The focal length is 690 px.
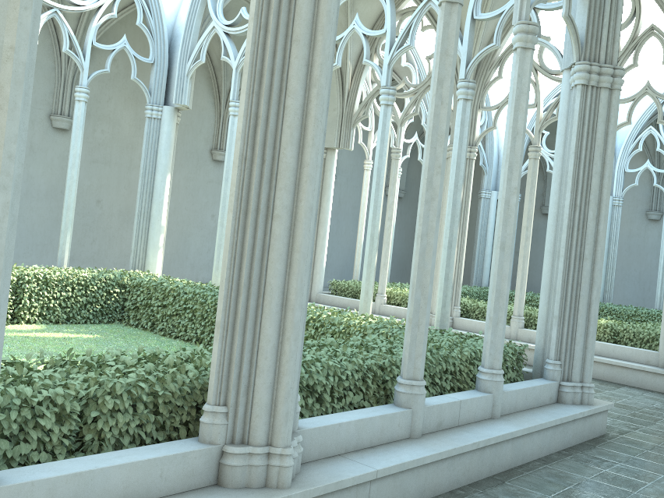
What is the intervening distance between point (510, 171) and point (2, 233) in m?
4.62

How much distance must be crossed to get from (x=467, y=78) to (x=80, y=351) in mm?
6079

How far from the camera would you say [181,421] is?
176 inches

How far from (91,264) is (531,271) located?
1651 centimetres

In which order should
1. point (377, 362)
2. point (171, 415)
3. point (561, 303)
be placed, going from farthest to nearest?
point (561, 303) > point (377, 362) > point (171, 415)

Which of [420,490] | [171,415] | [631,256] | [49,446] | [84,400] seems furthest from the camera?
[631,256]

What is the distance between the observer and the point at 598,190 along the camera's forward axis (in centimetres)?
747

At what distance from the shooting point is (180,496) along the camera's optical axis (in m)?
3.81

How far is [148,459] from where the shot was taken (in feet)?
12.1

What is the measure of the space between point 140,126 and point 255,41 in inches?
571

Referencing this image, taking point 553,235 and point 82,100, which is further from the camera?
point 82,100

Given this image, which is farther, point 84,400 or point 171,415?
point 171,415

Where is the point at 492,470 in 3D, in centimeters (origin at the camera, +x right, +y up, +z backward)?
(135, -187, -585)

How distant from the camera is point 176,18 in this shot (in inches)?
543

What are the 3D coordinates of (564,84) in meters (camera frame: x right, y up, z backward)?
(2.66, 1.88, -7.79)

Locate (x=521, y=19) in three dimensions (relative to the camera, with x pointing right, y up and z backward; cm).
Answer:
(180, 217, -646)

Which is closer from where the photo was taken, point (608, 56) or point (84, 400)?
point (84, 400)

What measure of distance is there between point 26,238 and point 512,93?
1285cm

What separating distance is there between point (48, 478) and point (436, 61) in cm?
399

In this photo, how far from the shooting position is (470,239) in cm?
2837

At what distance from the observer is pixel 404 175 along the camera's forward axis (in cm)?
2565

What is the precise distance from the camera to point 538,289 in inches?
1032

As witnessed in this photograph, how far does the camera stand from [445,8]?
214 inches
